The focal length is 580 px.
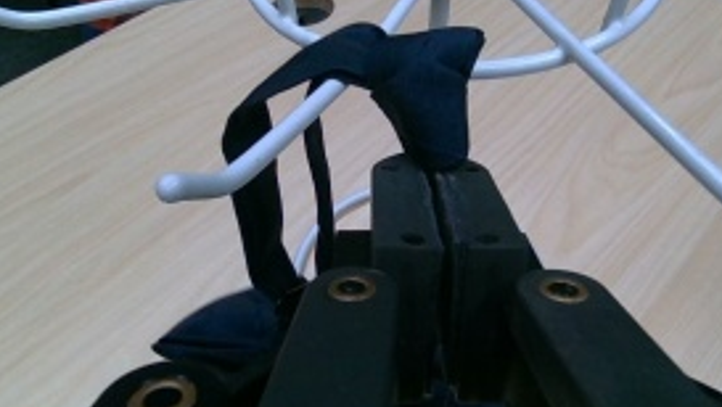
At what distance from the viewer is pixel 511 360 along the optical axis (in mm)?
85

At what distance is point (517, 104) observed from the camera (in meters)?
0.387

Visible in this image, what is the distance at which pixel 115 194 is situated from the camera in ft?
1.152

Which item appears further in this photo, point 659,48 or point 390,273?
point 659,48

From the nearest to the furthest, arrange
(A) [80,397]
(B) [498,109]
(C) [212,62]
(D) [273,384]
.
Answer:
1. (D) [273,384]
2. (A) [80,397]
3. (B) [498,109]
4. (C) [212,62]

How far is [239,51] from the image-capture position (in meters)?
0.424

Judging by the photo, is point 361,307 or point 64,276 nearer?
point 361,307

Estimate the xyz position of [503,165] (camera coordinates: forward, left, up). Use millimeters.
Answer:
(357, -90, 24)

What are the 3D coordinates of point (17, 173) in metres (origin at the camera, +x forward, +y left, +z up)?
(0.362, 0.212, 0.019)

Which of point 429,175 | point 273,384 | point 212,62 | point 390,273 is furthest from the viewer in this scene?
point 212,62

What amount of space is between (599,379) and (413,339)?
0.031m

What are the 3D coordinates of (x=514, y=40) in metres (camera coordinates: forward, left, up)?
(0.426, -0.115, 0.122)

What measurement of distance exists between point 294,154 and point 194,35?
145 millimetres

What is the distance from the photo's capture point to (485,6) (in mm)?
452

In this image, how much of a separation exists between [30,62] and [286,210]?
126.7cm

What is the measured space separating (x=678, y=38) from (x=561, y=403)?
448 millimetres

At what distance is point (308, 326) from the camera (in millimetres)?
70

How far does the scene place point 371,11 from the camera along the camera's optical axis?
451mm

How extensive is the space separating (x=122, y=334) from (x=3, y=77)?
4.144 feet

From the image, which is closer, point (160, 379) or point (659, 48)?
point (160, 379)

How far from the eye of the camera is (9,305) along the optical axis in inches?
12.23

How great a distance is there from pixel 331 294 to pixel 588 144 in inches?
13.01

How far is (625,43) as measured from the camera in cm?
42.3
